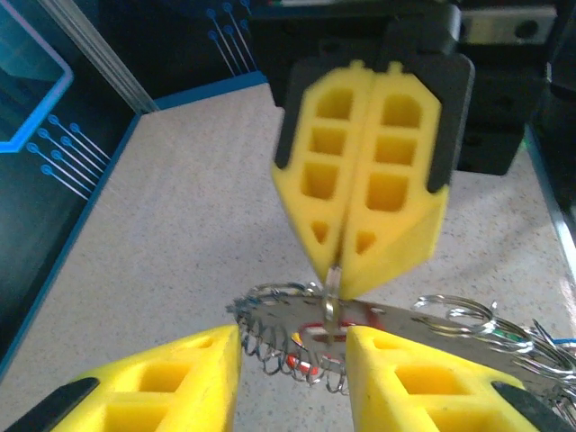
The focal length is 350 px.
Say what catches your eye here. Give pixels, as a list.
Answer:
- keyring (270, 317)

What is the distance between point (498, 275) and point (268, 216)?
0.282m

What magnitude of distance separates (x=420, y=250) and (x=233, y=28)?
2.286 feet

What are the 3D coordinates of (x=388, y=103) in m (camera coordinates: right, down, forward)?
(0.028, -0.031, 0.098)

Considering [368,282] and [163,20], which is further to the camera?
[163,20]

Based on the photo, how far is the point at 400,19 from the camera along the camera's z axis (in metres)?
0.104

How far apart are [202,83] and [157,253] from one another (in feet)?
1.453

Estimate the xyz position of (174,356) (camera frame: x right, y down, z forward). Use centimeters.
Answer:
(-2.4, 2.9, 7.2)

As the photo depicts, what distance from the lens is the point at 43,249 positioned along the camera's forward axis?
613 millimetres

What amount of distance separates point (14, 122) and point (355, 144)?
0.703 m

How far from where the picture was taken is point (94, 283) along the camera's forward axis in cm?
54.2

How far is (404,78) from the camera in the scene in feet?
0.317

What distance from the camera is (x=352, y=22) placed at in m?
0.111

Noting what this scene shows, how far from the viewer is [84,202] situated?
27.39 inches

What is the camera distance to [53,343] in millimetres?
502

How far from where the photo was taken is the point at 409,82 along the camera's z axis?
0.096m

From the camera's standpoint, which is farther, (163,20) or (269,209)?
(163,20)
